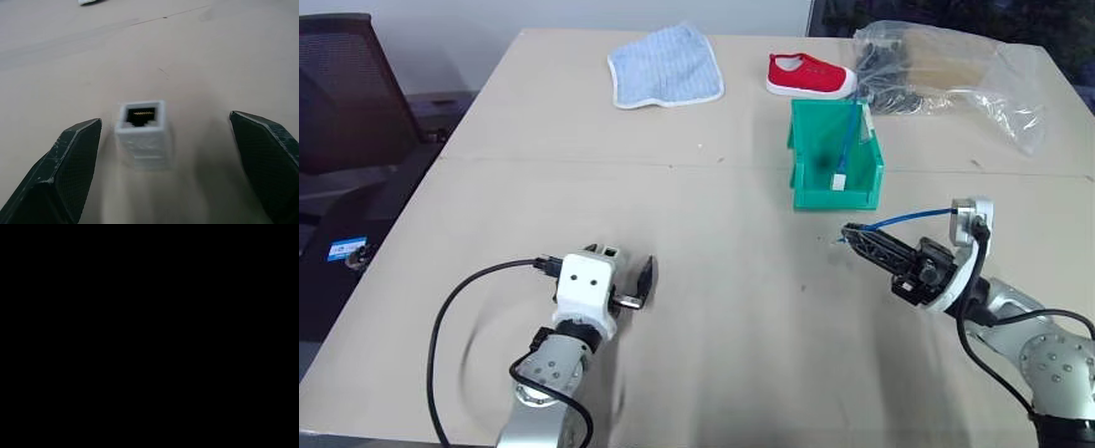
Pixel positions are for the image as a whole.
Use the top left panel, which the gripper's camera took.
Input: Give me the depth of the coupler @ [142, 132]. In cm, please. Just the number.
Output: 8.9
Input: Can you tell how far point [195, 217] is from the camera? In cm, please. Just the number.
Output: 7.8
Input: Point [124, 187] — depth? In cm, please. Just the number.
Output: 9.1
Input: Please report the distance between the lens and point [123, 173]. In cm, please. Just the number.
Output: 9.5
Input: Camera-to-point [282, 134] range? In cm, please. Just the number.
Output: 6.5
